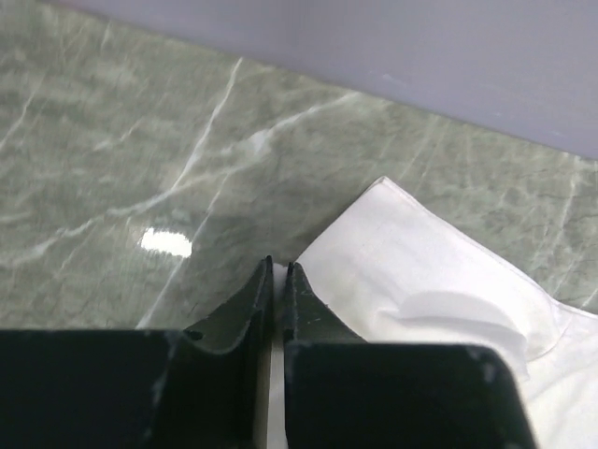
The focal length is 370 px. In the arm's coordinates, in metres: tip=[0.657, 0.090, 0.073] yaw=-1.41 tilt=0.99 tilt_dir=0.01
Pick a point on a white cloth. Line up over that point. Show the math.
White cloth: pixel (399, 275)
Spot straight below the gripper: (267, 268)
Gap right in the picture ≈ 0.074 m
Gap up in the picture ≈ -0.004 m
Picture right, in the arm's axes = (cos(yaw), sin(yaw)) = (cos(-1.41), sin(-1.41)) = (0.160, -0.987)
Picture up, in the arm's axes = (-sin(yaw), cos(yaw)) = (0.987, 0.160)
Move = gap right · picture right + gap up · picture up = 0.074 · (0.160, -0.987) + (-0.004) · (0.987, 0.160) = (0.008, -0.074) m
Goal = tip + move = (0.657, 0.090) + (0.008, -0.074) = (0.665, 0.016) m
Distance to move = √(0.008² + (-0.074)²) = 0.074 m
Lined up before moving (within 0.02 m)? 0.074 ≥ 0.02, so no
